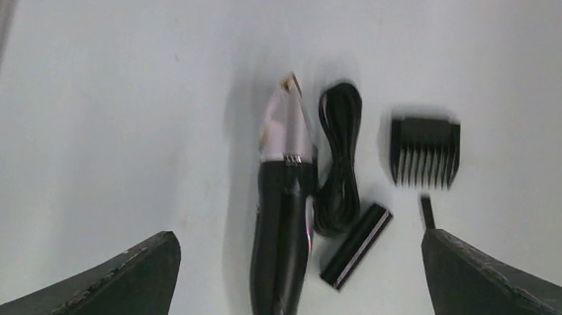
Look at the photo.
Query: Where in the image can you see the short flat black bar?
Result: (356, 246)
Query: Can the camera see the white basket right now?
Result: No.
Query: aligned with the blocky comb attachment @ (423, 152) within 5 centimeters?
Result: No.
